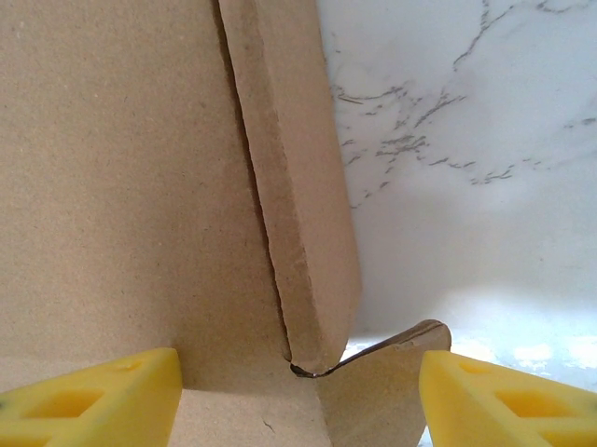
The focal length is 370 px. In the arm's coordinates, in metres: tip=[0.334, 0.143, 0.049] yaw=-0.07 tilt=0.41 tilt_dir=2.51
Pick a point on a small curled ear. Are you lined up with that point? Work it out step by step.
Small curled ear: pixel (395, 368)
Going straight down, the gripper lands at: (300, 368)
Offset right in the picture ≈ 0.021 m
Offset up in the picture ≈ -0.005 m
Picture right, in the arm's axes = (cos(yaw), sin(yaw)) = (cos(-0.07), sin(-0.07)) = (0.998, -0.070)
Picture up, in the arm's axes = (-sin(yaw), cos(yaw)) = (0.070, 0.998)
Move = offset right × picture right + offset up × picture up = 0.021 × (0.998, -0.070) + (-0.005) × (0.070, 0.998) = (0.021, -0.006) m
Target = tip + move = (0.334, 0.143) + (0.021, -0.006) = (0.355, 0.137) m
Distance to move = √(0.021² + (-0.006)²) = 0.022 m
Lined up (within 0.02 m)? 0.022 ≥ 0.02, so no
